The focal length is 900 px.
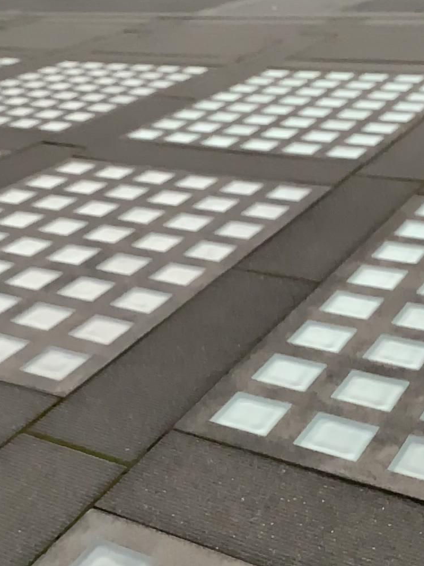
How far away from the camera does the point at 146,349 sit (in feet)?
10.2

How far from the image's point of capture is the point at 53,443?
2.62 meters

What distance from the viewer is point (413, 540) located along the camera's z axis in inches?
85.2

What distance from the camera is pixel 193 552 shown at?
216 centimetres

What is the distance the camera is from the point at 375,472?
95.5 inches

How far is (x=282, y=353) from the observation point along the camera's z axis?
3053 millimetres

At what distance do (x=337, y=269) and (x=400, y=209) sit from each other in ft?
2.39

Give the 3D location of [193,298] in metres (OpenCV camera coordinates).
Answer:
(-0.07, 0.06, 3.48)

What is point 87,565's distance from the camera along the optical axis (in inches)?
84.0

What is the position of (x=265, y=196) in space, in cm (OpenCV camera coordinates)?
(26, -43, 451)

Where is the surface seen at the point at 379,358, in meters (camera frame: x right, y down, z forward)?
(0.55, 0.24, 2.99)

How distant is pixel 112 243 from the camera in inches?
160

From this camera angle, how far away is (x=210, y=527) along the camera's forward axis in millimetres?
2240
